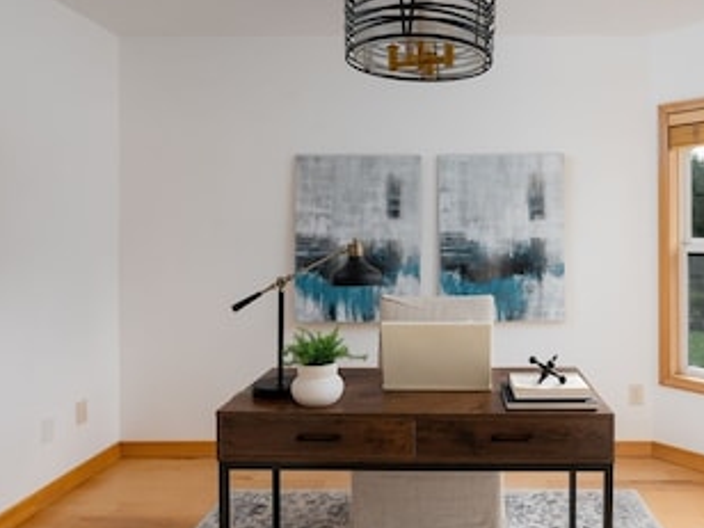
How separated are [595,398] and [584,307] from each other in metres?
1.71

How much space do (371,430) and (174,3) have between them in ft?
7.84

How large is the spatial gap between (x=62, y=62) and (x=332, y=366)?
7.67 feet

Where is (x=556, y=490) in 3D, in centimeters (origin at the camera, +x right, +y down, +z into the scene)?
(104, 113, 308)

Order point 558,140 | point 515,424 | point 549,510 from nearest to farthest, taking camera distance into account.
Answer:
point 515,424 < point 549,510 < point 558,140

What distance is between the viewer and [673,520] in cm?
266

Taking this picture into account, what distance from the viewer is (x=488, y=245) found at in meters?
3.46

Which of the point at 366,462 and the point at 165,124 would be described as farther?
the point at 165,124

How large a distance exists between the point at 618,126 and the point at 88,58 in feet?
9.46

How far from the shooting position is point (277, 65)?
3637mm

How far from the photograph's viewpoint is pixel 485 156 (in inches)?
135

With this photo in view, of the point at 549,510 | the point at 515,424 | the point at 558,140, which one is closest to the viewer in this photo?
the point at 515,424

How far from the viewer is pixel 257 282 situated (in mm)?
3725

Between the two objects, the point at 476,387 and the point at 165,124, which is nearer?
the point at 476,387

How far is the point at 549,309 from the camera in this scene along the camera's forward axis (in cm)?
342

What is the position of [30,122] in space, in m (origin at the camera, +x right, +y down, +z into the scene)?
(-1.45, -0.67, 3.18)

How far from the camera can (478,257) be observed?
3.47m

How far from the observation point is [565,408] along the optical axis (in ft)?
5.74

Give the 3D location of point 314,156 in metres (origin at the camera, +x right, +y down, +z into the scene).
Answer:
(-0.19, -0.61, 3.61)

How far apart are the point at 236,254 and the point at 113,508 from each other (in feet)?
4.51

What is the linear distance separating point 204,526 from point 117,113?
2.28 metres

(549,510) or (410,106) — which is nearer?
(549,510)

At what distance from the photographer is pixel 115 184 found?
3.81 metres
